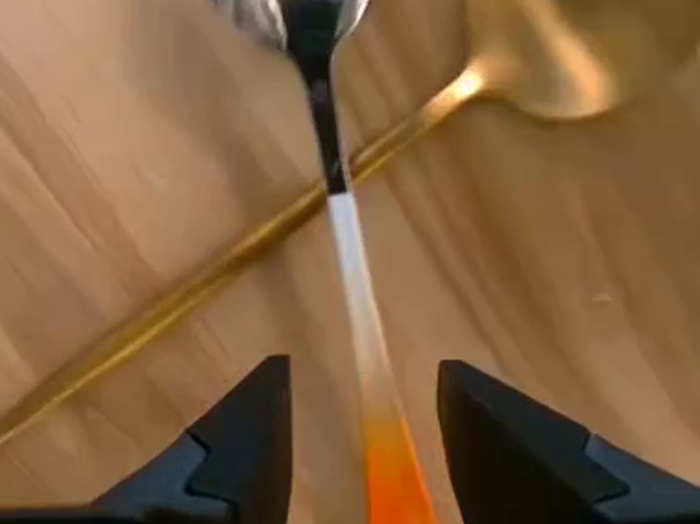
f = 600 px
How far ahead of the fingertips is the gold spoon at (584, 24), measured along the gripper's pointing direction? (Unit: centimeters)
1.9 cm

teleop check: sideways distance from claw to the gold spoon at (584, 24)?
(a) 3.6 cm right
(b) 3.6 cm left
(a) 3.6 cm right

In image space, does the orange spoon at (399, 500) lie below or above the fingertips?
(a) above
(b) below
(b) below

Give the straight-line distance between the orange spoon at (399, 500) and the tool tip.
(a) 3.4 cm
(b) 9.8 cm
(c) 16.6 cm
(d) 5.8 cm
(a) 3.4 cm

